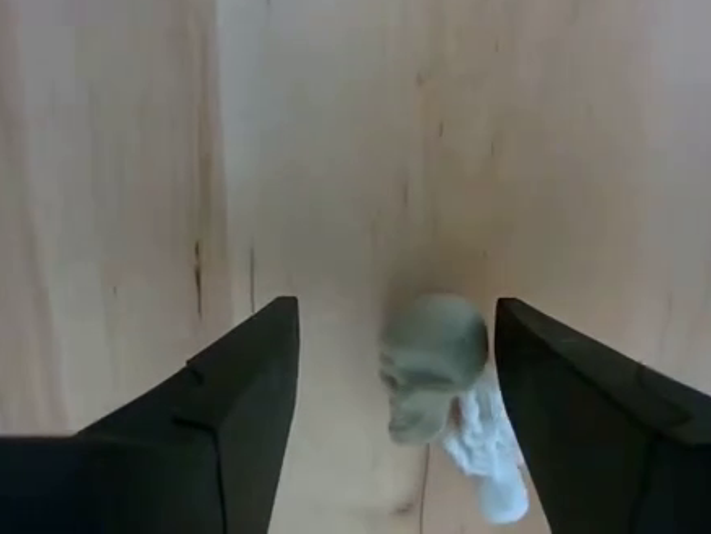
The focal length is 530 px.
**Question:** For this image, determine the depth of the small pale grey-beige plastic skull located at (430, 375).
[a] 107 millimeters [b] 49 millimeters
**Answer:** a

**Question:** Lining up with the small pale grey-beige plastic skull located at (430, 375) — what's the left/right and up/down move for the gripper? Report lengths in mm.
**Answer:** 4 millimeters to the right, then 8 millimeters down.

